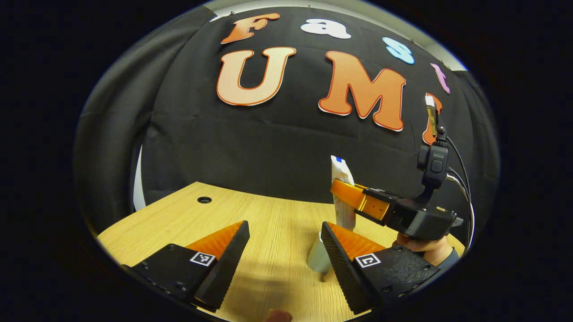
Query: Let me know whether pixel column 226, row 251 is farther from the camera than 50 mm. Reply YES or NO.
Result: YES
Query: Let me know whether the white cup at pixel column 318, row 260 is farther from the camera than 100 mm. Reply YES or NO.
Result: YES
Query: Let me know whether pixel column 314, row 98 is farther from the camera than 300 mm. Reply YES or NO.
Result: YES
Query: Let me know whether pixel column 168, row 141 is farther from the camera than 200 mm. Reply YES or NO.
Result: YES
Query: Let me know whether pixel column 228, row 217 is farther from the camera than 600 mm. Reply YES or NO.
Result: NO
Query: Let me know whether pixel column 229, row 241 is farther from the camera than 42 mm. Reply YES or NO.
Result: YES
